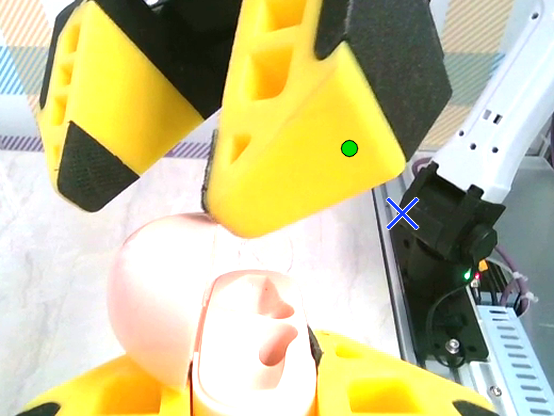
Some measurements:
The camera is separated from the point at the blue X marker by 43.1 centimeters.
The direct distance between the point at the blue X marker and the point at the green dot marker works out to 37.2 centimeters.
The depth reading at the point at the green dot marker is 7.7 centimeters.
